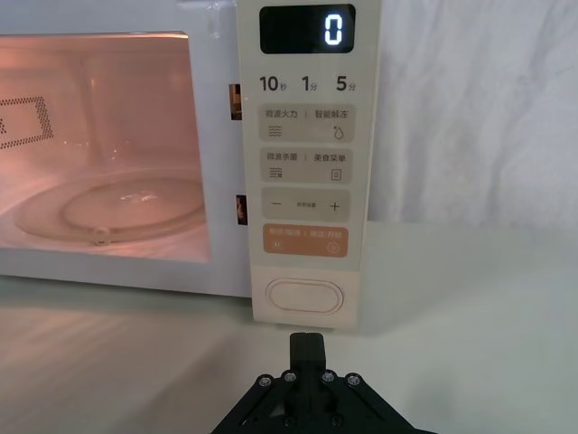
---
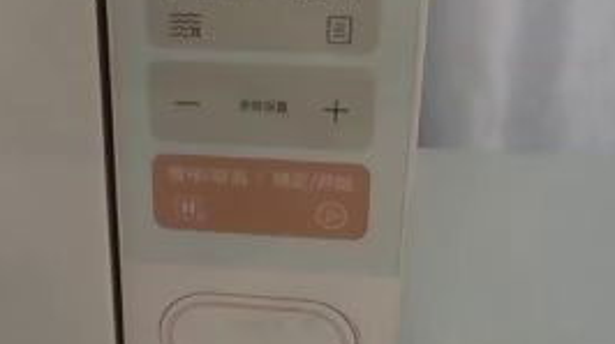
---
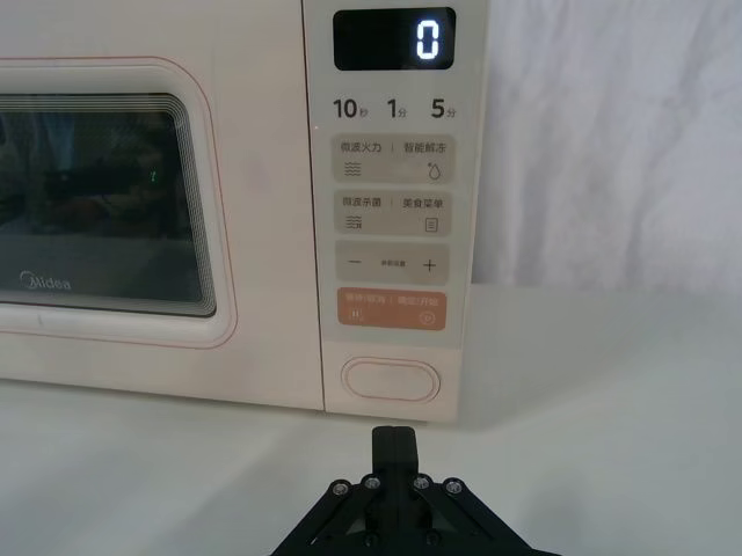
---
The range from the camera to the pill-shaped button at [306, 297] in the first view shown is 265 mm.
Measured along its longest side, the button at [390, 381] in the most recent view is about 56 mm.
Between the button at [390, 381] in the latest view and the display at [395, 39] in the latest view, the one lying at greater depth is the button.
